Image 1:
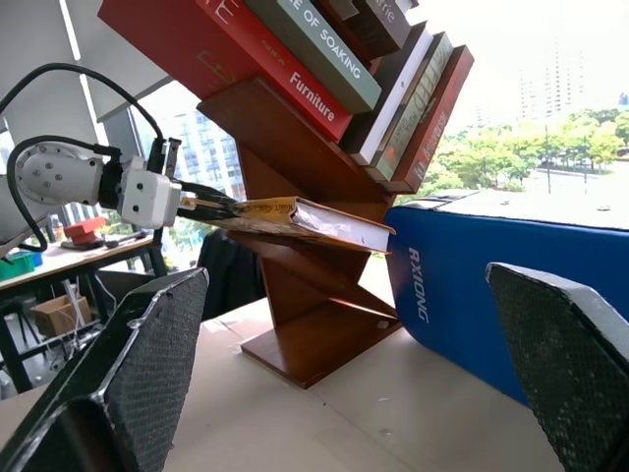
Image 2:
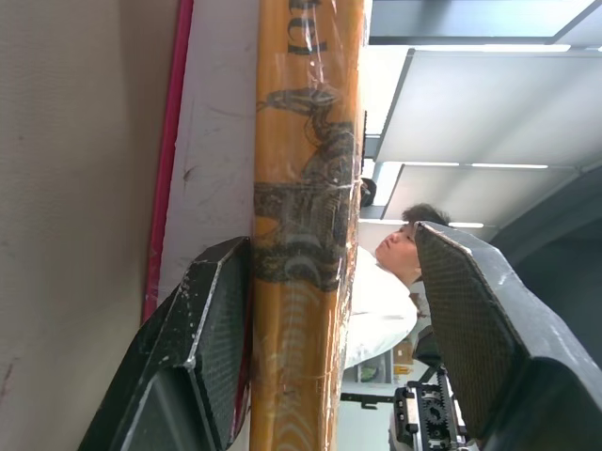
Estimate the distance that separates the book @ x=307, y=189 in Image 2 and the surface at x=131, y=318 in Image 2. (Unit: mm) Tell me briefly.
About 62 millimeters apart.

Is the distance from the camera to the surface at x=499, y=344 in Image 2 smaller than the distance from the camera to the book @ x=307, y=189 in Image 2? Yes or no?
Yes.

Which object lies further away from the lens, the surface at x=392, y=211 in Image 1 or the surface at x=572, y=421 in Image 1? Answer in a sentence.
I think the surface at x=392, y=211 in Image 1.

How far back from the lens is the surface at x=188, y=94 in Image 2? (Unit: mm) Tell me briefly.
Looks like 104 millimeters.

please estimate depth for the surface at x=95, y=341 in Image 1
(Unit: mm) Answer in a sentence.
I'd estimate 64 millimeters.

